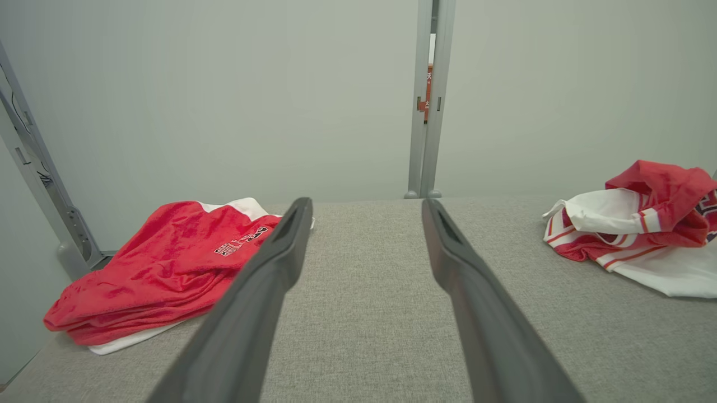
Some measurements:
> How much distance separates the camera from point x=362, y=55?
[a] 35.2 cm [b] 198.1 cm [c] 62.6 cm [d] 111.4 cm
[c] 62.6 cm
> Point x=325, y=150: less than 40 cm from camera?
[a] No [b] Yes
[a] No
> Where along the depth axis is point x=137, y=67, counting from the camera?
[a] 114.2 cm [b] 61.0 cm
[b] 61.0 cm
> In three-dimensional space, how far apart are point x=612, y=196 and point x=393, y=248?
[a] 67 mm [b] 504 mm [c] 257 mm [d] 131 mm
[c] 257 mm
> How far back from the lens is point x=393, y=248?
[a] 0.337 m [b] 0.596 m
[a] 0.337 m
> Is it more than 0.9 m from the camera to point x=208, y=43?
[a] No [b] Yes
[a] No
